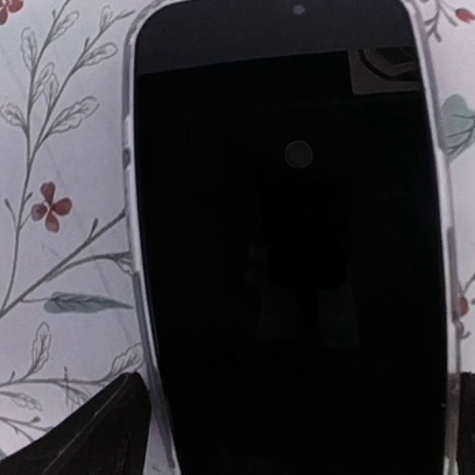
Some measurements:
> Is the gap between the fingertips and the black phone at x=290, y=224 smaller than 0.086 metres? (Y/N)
Y.
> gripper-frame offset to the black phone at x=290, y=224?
Left by 0.002 metres, then up by 0.040 metres, then forward by 0.022 metres.
